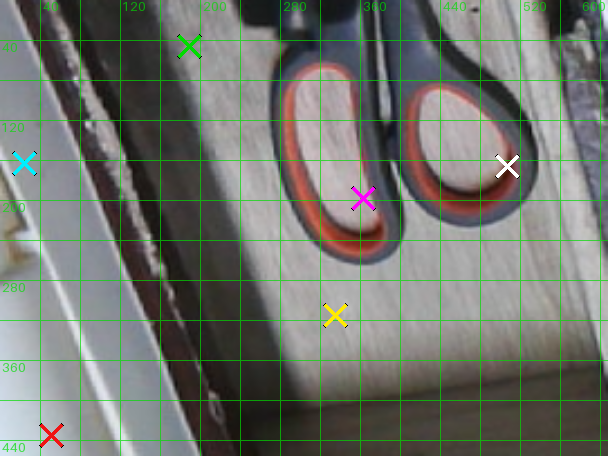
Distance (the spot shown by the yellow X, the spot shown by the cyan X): 15.6cm
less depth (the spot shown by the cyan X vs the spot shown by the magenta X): the spot shown by the cyan X
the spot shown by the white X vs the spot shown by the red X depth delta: 9.9cm
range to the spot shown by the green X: 31.9cm
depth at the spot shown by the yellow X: 35.0cm
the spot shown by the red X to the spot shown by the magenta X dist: 14.1cm
